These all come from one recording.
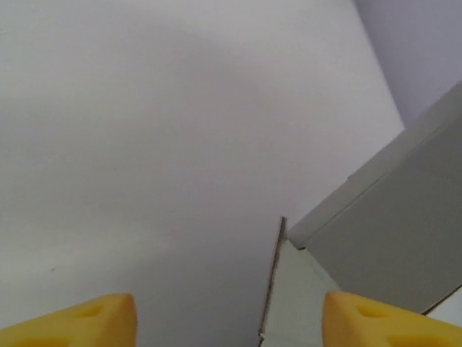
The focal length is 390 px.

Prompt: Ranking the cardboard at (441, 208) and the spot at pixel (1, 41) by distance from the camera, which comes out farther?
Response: the spot at pixel (1, 41)

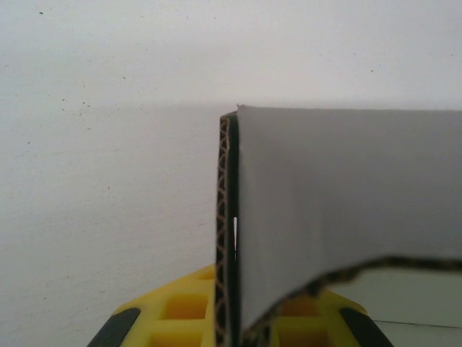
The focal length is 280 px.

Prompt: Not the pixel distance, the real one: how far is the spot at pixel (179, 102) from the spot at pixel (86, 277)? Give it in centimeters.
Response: ~10.2 cm

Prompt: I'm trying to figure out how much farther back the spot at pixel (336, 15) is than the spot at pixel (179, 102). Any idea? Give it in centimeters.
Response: ~8.0 cm

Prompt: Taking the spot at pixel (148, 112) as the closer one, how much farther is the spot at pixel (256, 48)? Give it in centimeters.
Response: ~4.5 cm

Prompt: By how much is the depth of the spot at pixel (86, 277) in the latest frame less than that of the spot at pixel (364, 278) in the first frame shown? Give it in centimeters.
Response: 4.3 cm

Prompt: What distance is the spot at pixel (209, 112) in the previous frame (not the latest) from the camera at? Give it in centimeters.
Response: ~29.4 cm

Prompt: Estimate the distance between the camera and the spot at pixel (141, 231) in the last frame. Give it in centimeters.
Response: ~13.0 cm

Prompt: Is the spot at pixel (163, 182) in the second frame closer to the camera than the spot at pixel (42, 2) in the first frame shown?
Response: yes

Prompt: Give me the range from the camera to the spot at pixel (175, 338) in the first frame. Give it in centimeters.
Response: ~20.2 cm

